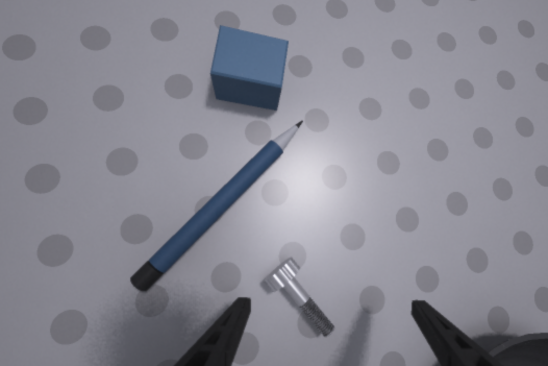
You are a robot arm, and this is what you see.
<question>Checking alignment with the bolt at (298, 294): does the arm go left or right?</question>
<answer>left</answer>
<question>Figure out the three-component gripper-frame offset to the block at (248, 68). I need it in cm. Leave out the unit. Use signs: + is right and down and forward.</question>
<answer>[-4.2, -11.1, +3.7]</answer>
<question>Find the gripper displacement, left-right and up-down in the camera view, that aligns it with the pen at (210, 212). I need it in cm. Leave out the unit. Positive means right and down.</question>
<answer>[-6.2, -3.6]</answer>
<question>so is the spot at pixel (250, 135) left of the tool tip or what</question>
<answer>Yes.</answer>
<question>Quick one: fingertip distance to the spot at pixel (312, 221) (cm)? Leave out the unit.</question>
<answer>5.6</answer>
